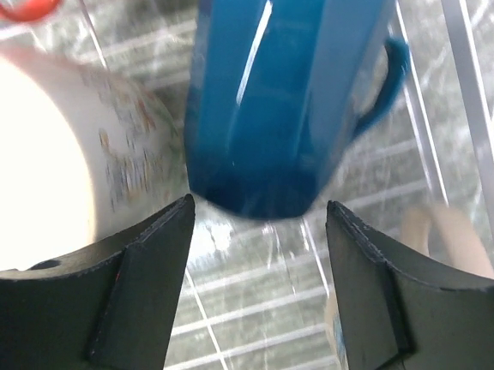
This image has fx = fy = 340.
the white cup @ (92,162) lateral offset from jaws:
4.6 centimeters to the left
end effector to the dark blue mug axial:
3.6 centimeters
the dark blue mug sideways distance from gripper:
1.2 centimeters to the right
